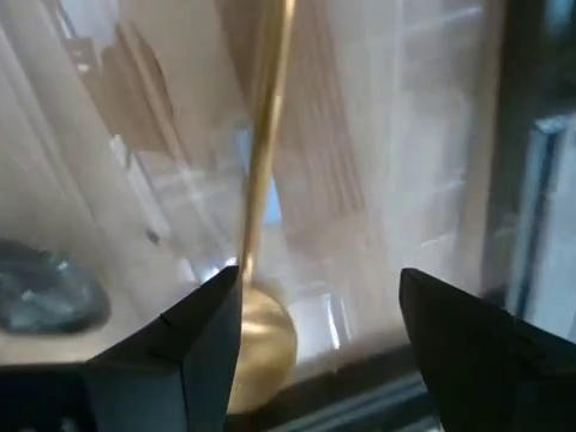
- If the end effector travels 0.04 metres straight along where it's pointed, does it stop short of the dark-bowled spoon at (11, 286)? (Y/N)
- N.
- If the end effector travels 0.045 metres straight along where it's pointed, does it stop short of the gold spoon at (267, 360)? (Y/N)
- Y.
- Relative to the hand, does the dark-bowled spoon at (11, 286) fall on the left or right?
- Left.
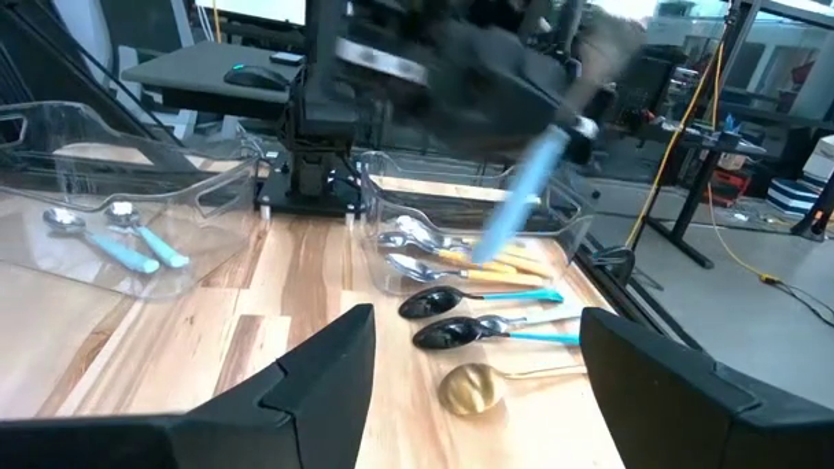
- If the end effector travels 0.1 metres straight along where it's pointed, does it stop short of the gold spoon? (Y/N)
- Y.
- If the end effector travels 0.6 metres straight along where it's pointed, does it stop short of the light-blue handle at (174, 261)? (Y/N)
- N.
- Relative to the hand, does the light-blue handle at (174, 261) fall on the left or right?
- Left.
